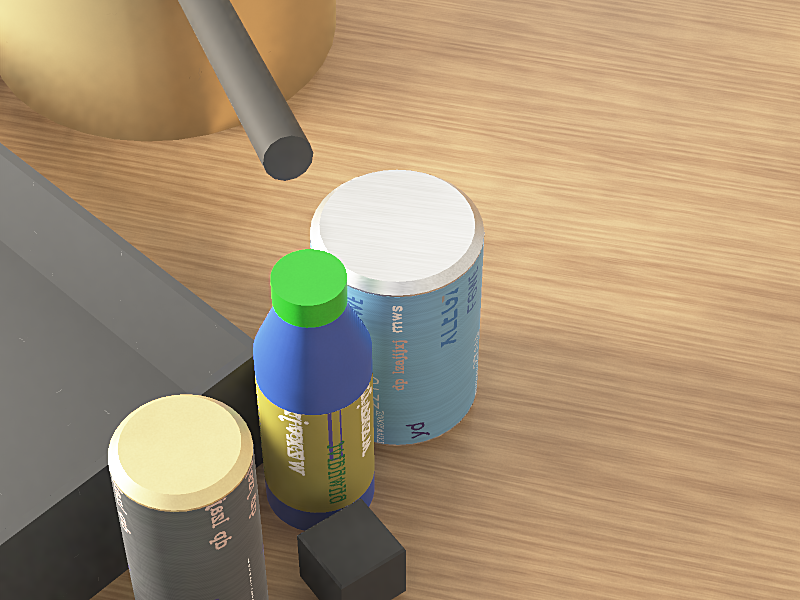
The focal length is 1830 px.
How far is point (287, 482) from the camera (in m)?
0.780
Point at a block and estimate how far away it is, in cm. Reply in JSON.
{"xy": [352, 557], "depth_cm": 75.4}
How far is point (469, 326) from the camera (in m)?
0.793
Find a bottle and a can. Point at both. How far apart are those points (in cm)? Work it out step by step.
Bottle: at (314, 392), depth ≈ 72.9 cm
Can: at (411, 294), depth ≈ 75.3 cm
Gap across the image ≈ 5.5 cm
Depth gap = 75.3 - 72.9 = 2.4 cm
Distance = sqrt(gap across the image^2 + depth gap^2) = sqrt(5.5^2 + 2.4^2) = 6.0 cm
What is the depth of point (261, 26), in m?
0.935
